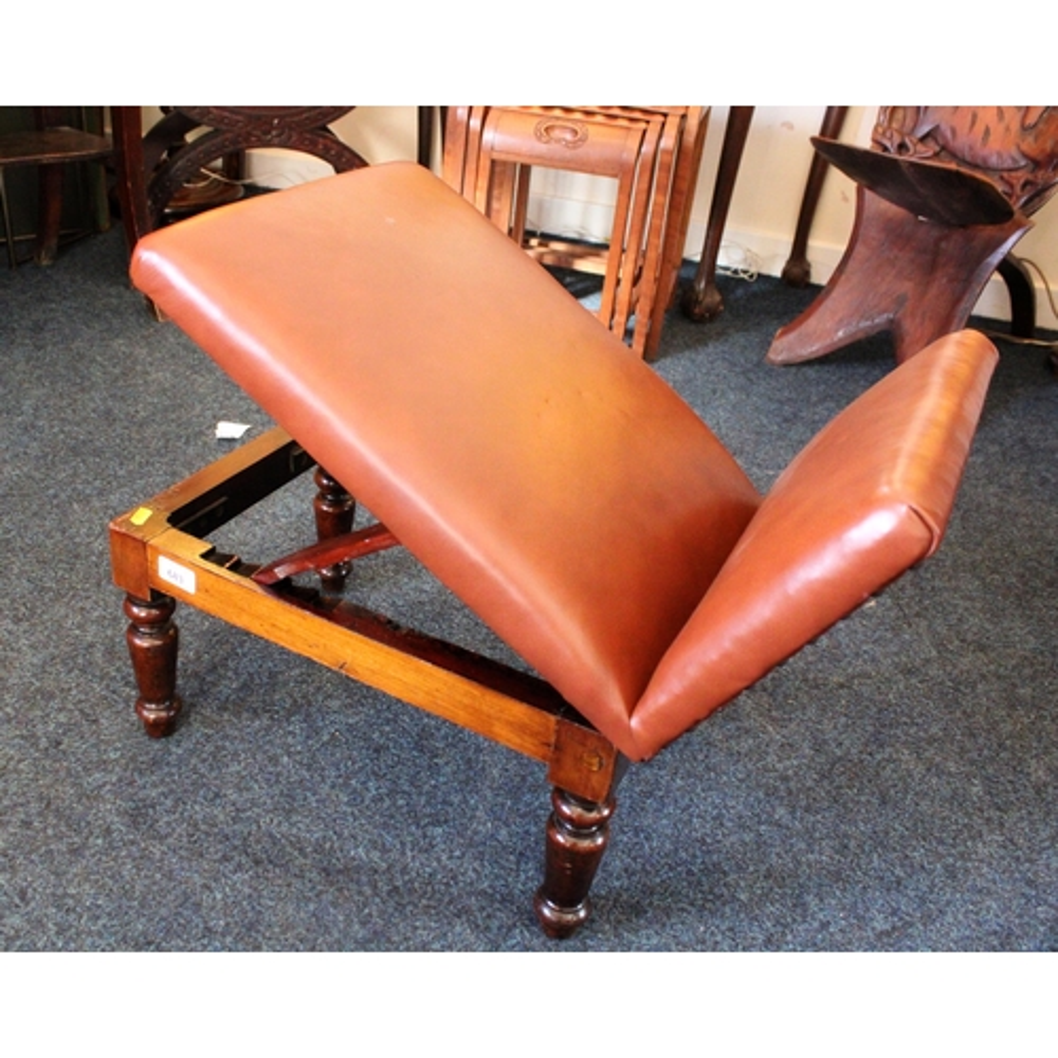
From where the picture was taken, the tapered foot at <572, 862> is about 1.31 meters away.
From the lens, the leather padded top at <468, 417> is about 1.33 meters away.
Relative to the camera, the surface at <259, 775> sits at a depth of 1.50 meters.
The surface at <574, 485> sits 1.35 meters from the camera.
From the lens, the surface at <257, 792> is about 1.48 meters away.
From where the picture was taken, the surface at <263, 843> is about 1.43 meters away.
